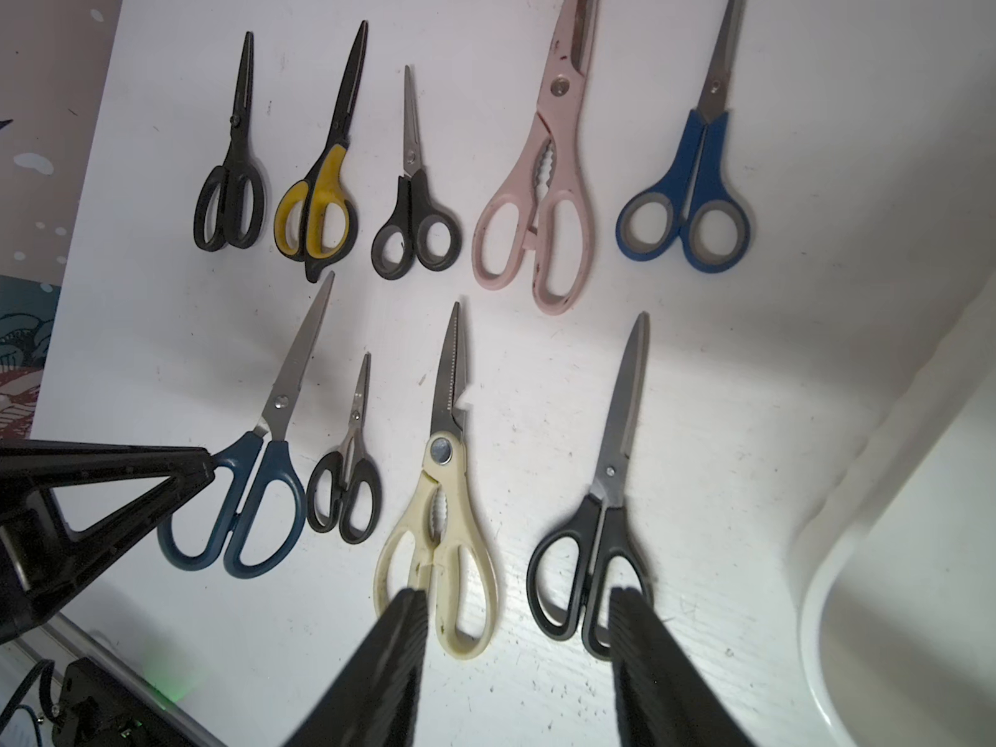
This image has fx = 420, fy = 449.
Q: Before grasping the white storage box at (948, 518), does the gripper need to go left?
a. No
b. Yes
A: a. No
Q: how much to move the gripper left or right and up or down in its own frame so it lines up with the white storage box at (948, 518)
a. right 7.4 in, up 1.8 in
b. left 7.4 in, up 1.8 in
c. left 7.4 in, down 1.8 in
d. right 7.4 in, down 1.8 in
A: d. right 7.4 in, down 1.8 in
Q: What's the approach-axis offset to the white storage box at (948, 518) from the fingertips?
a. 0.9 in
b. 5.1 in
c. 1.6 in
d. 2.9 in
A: d. 2.9 in
